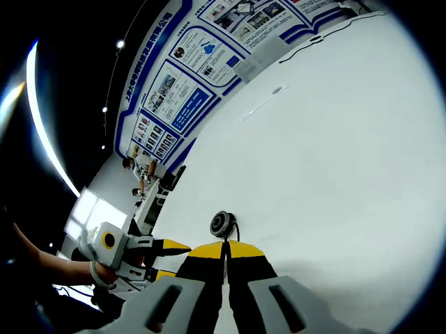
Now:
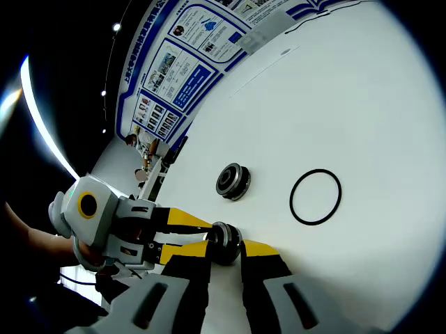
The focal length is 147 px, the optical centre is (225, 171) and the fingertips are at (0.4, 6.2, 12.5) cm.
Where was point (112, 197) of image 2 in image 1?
[124, 236]
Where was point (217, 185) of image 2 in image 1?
[211, 227]
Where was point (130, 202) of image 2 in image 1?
[136, 238]
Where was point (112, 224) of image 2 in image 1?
[124, 253]
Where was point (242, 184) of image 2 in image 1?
[229, 228]
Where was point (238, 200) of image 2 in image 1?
[227, 238]
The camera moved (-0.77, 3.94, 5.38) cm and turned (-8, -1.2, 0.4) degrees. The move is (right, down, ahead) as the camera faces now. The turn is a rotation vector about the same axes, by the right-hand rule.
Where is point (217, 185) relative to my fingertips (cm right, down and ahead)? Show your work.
Match in image 1: (211, 227)
Lens distortion: too large to triangulate
Depth ≈ 17.9 cm
Right of the camera = (x - centre x) · depth / focal length = (217 - 225) · 17.9 / 147 = -1.0 cm
Down from the camera = (y - centre y) · depth / focal length = (185 - 171) · 17.9 / 147 = 1.7 cm
Offset = (right, down, depth) - fingertips = (-1.0, 1.7, 17.9) - (0.4, 6.2, 12.5) = (-1.4, -4.5, 5.4) cm
Is that point where the fingertips would close? no
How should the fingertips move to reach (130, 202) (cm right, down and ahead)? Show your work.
Match in image 1: (136, 238)
Lens distortion: too large to triangulate
Depth ≈ 15.3 cm
Right of the camera ≈ -11.8 cm
Down from the camera ≈ 3.9 cm
Offset = (right, down, depth) - fingertips = (-11.8, 3.9, 15.3) - (0.4, 6.2, 12.5) = (-12.2, -2.3, 2.8) cm
Is that point where the fingertips would close? no
